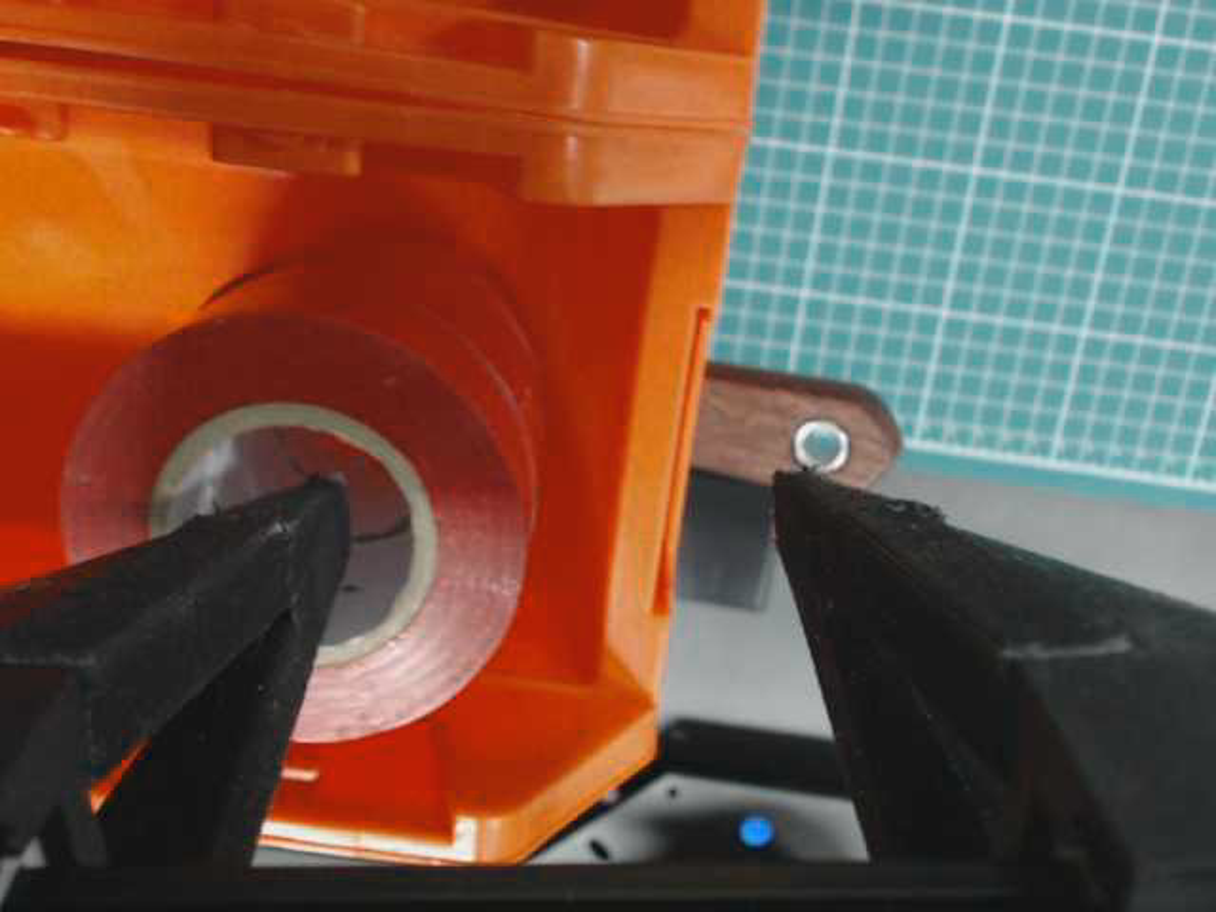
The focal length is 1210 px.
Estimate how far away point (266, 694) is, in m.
0.14
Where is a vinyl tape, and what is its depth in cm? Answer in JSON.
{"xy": [259, 398], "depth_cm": 15.0}
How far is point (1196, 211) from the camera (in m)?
0.42
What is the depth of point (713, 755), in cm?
49.3
